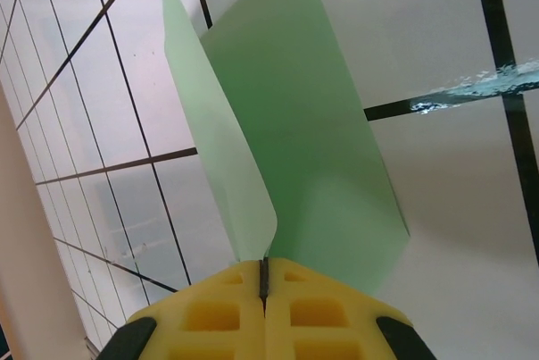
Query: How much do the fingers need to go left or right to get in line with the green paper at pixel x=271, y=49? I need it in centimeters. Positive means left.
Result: -0.3
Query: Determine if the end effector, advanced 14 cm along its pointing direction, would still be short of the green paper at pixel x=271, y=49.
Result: no
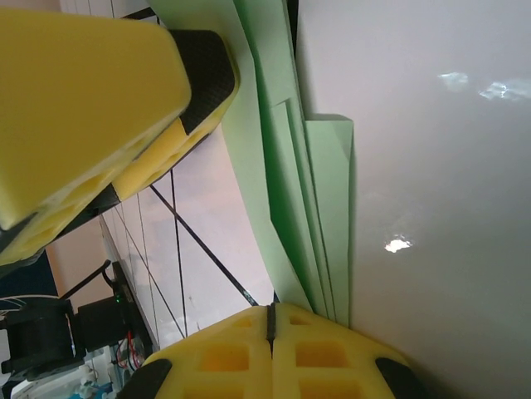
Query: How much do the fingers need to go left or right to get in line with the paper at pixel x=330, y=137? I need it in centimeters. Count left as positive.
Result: -1.2
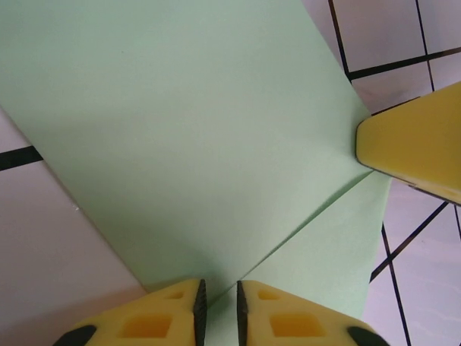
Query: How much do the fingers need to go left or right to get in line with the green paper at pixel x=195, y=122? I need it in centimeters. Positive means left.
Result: +0.9
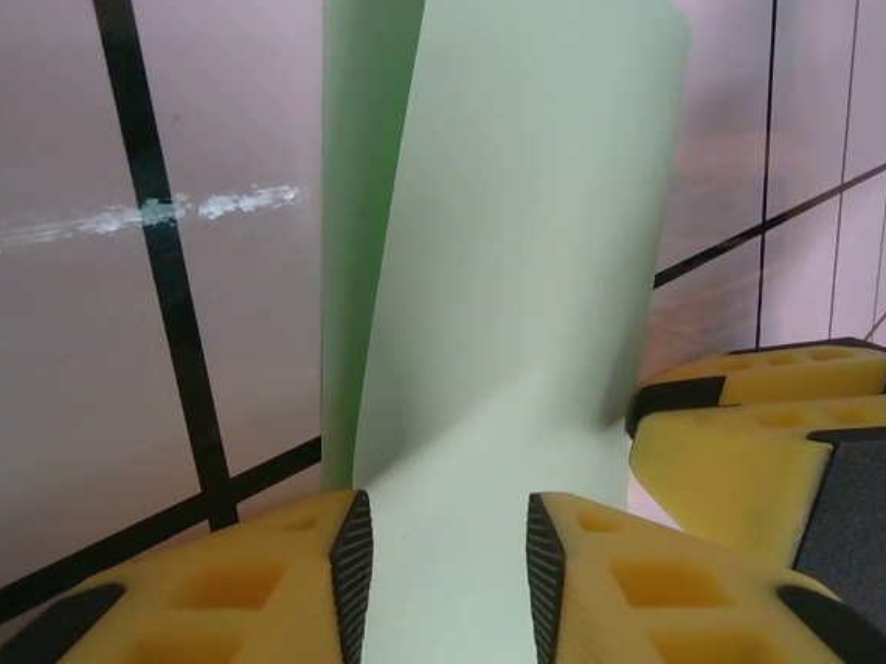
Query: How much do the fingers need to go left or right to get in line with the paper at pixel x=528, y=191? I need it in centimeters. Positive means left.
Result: -1.5
